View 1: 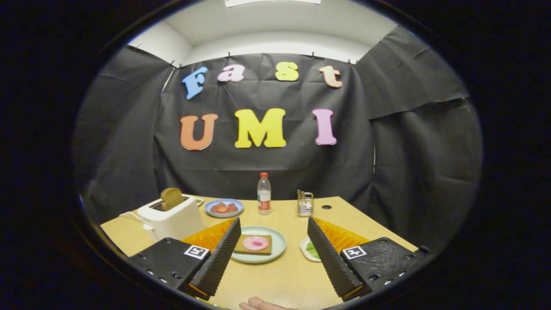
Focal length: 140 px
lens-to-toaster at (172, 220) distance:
9.2 inches.
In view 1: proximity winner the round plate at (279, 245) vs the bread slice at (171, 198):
The bread slice.
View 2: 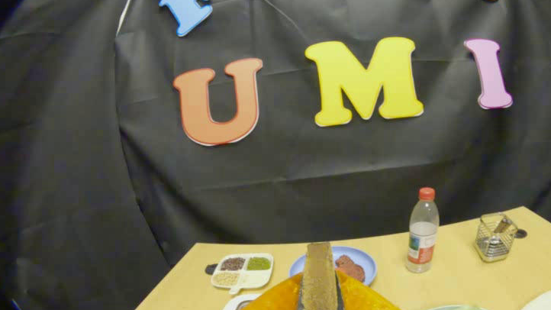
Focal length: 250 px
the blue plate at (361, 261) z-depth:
20.5 inches.
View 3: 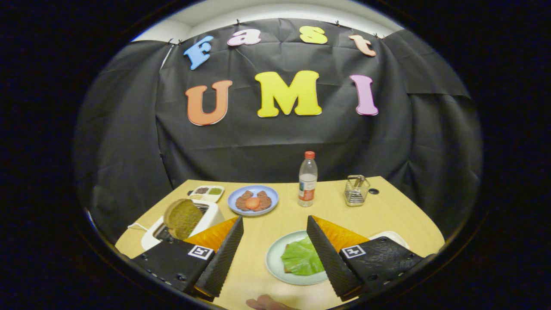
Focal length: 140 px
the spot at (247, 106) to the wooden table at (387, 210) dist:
34.8 inches.
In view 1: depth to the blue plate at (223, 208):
24.1 inches.
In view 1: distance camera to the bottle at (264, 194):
23.8 inches.
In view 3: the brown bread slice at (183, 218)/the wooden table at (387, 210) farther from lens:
The wooden table.
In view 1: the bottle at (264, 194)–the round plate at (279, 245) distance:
11.8 inches.
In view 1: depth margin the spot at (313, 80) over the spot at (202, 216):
16.4 inches.
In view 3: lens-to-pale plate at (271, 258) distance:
9.6 inches.
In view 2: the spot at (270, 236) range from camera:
32.5 inches.
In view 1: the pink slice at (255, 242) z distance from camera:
13.3 inches.
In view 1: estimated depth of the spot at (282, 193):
37.9 inches.
